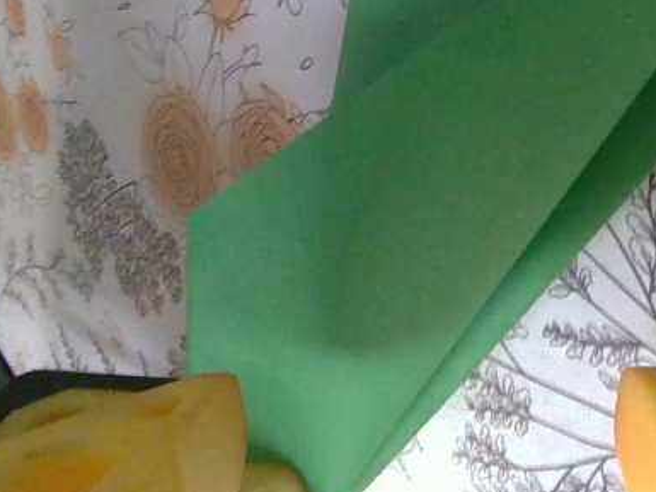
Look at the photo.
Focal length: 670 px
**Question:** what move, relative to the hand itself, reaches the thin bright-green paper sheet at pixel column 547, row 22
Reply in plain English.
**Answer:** The displacement from the fingertips to the thin bright-green paper sheet in the end-effector frame is 1.5 centimeters right, 5.1 centimeters up and 1.4 centimeters forward.

